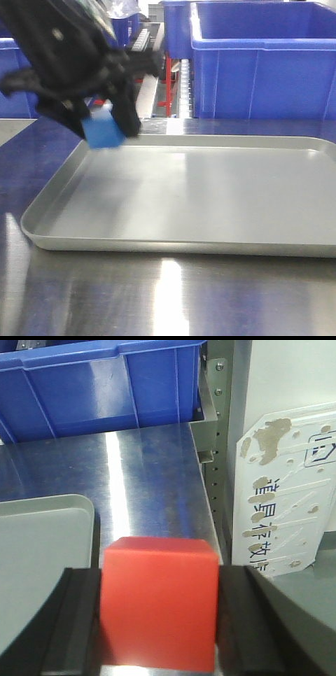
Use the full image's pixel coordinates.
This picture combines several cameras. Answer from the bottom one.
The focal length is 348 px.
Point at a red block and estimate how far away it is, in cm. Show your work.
Pixel: (159, 609)
Edges: (100, 600), (216, 606)
Apparent span = √((216 - 100)² + (606 - 600)²) = 116 px
Physical span ≈ 3.2 cm
Distance from the camera = focal length · physical span / apparent span = 348 · 3.2 / 116 = 9.6 cm
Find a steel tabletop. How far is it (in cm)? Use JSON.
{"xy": [144, 473], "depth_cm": 46.3}
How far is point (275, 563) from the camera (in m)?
1.13
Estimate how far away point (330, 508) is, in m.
1.00
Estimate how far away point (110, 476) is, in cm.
46.5
